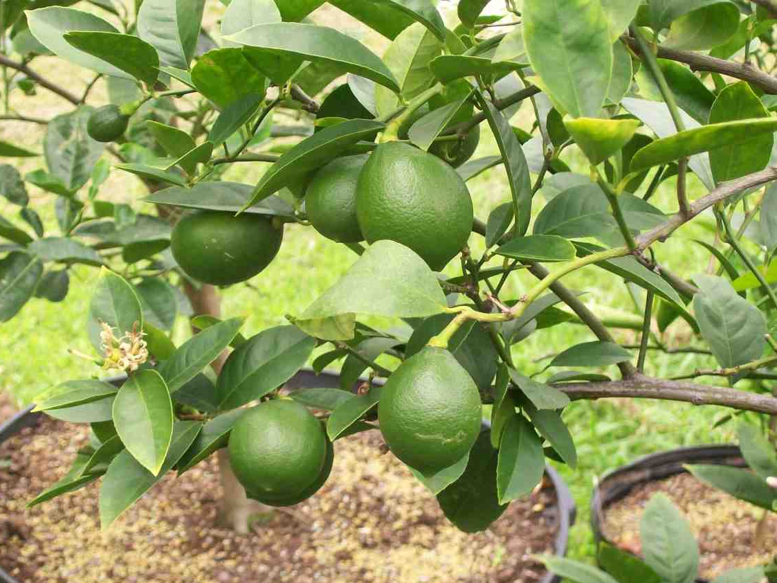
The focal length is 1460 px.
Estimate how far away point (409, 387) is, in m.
0.742
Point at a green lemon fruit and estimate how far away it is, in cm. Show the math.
Location: (430, 411)
Endpoints: (427, 473), (432, 346)
Apparent size = √((432 − 427)² + (473 − 346)²) = 127 px
Physical size ≈ 6.5 cm
Depth = focal length × physical size ÷ apparent size = 1460 × 6.5 ÷ 127 = 74.7 cm
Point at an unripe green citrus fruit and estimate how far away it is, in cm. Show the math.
Location: (414, 203)
Endpoints: (367, 161), (463, 247)
Apparent size = √((463 − 367)² + (247 − 161)²) = 129 px
Physical size ≈ 6.7 cm
Depth = focal length × physical size ÷ apparent size = 1460 × 6.7 ÷ 129 = 75.8 cm
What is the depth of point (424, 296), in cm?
70.6
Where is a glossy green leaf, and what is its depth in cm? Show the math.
Location: (318, 48)
Endpoints: (228, 37), (392, 75)
Apparent size = √((392 − 228)² + (75 − 37)²) = 168 px
Physical size ≈ 8.7 cm
Depth = focal length × physical size ÷ apparent size = 1460 × 8.7 ÷ 168 = 75.6 cm
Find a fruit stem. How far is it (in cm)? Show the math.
Location: (407, 113)
Endpoints: (381, 138), (441, 84)
Apparent size = √((441 − 381)² + (138 − 84)²) = 81 px
Physical size ≈ 4.4 cm
Depth = focal length × physical size ÷ apparent size = 1460 × 4.4 ÷ 81 = 79.3 cm
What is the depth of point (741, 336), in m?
0.946
